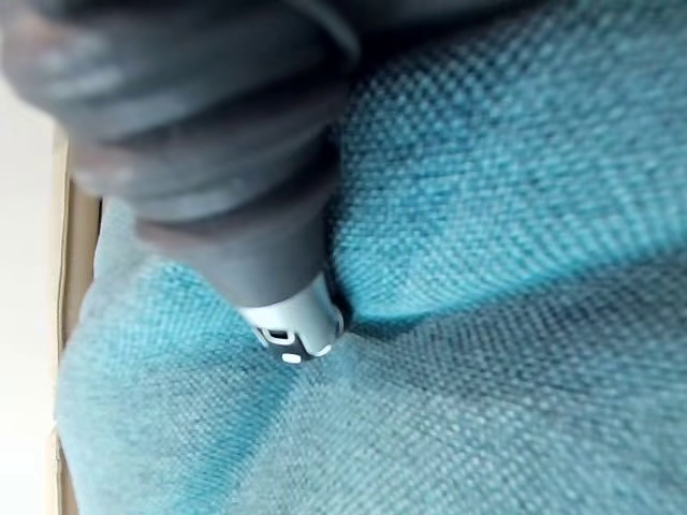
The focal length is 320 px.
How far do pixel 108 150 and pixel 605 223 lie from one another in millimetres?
98

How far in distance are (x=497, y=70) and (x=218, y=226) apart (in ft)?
0.237

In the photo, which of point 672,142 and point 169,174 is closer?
point 672,142

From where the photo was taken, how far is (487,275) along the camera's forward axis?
0.196 feet

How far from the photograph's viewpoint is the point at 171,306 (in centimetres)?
9.5

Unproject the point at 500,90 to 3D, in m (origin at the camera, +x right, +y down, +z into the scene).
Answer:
(0.039, -0.041, 0.075)

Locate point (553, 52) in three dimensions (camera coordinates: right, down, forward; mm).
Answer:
(47, -47, 69)

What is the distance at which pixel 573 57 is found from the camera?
0.070m

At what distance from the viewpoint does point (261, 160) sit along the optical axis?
0.215 feet

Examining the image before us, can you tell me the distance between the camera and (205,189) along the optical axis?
0.074 meters

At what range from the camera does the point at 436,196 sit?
0.061 m

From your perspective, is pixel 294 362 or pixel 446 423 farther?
pixel 294 362

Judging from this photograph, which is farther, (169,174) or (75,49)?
(169,174)

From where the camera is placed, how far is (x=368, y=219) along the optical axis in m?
0.068

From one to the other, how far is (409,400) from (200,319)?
6.3cm

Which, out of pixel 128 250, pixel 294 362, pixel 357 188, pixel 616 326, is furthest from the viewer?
pixel 128 250

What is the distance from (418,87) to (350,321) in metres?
0.052

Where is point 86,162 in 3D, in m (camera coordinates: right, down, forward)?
(-0.052, -0.023, 0.068)

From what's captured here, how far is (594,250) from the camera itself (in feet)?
0.200

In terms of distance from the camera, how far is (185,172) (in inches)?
2.76

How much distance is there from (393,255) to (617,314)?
36 millimetres

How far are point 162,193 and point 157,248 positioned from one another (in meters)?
0.015

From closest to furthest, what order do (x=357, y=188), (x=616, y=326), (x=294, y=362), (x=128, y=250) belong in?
(x=616, y=326) → (x=357, y=188) → (x=294, y=362) → (x=128, y=250)
